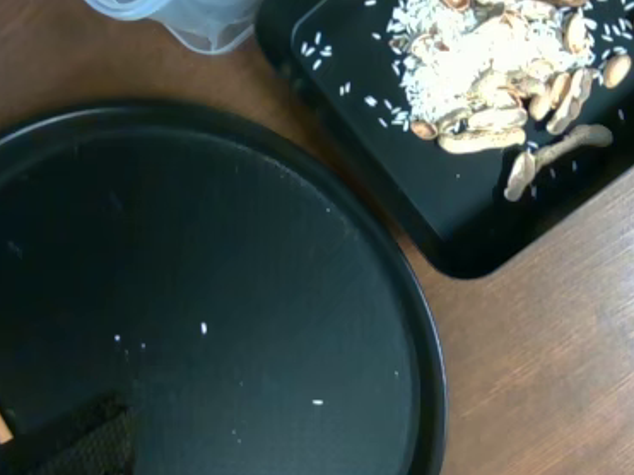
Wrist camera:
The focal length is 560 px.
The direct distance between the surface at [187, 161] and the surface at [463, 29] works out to 180 mm.
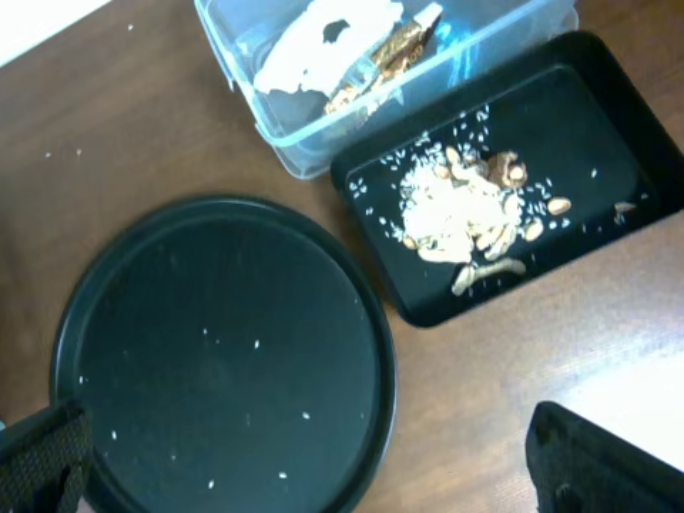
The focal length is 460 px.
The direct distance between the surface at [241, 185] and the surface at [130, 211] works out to 136 mm.
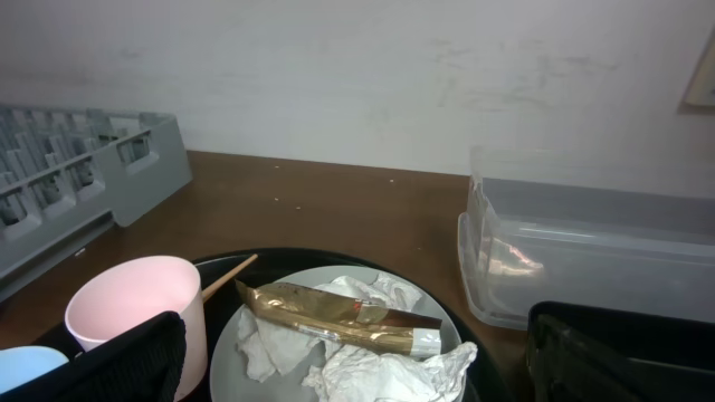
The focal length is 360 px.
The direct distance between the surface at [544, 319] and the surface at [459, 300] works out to 277 mm.
